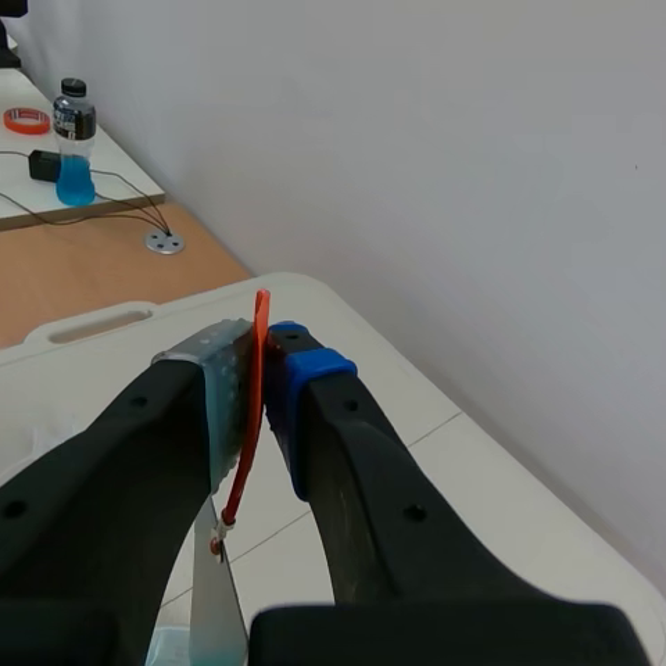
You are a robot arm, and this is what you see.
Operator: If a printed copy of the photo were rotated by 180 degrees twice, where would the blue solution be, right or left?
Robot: left
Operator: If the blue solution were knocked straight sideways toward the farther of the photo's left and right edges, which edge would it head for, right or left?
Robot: right
